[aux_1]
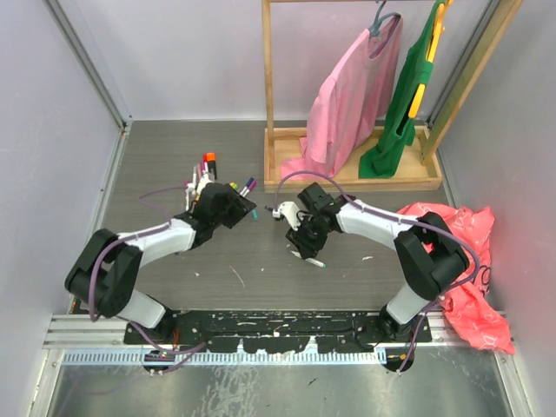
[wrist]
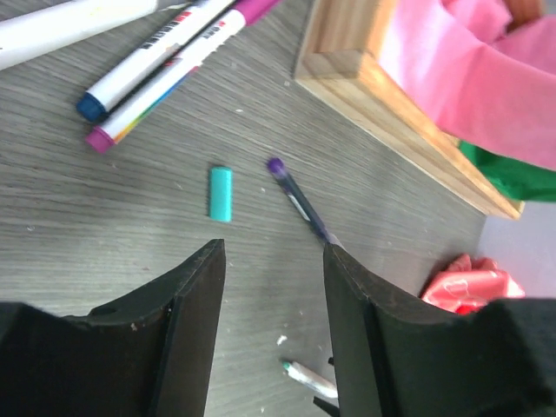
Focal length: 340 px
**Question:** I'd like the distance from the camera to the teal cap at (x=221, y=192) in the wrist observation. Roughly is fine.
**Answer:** Maybe 8 inches.

